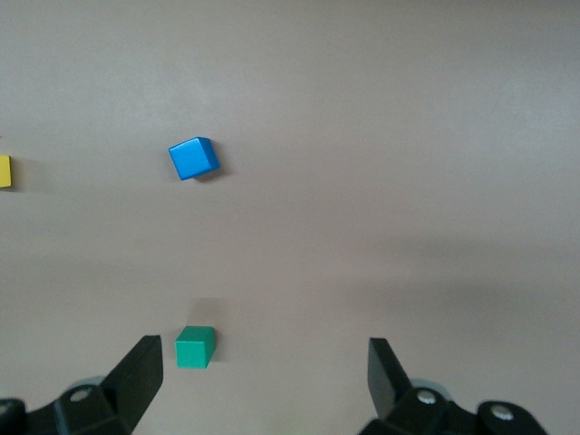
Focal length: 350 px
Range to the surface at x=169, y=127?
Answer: 0.546 meters
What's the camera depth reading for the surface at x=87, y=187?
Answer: 0.571 meters
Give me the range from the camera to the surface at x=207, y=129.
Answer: 0.543 meters
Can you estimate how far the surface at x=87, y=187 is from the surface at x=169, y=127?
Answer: 0.173 meters
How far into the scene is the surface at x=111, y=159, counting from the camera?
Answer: 0.560 meters
